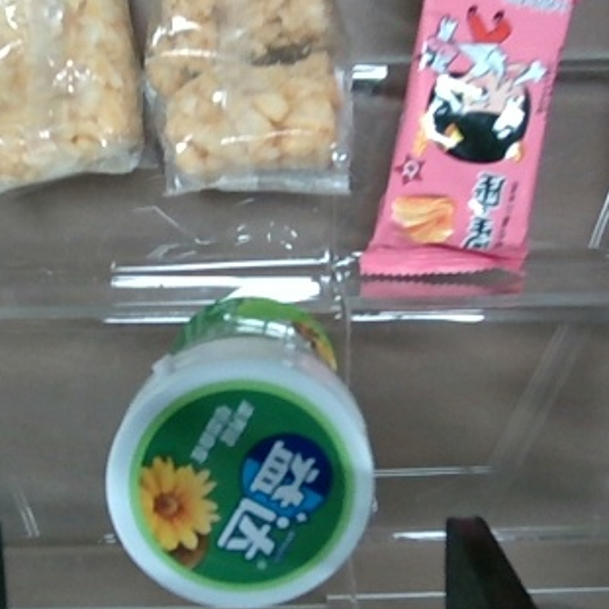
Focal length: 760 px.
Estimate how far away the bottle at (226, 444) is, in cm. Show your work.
Real span ~ 5.4 cm
Edges: (141, 391), (363, 530)
Span in the image = sqrt((363 - 141)**2 + (530 - 391)**2) = 262 px
Depth = focal length * real span / span in the image = 760 * 5.4 / 262 = 15.7 cm
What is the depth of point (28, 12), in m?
0.275
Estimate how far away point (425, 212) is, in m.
0.253
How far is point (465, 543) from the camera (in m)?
0.125
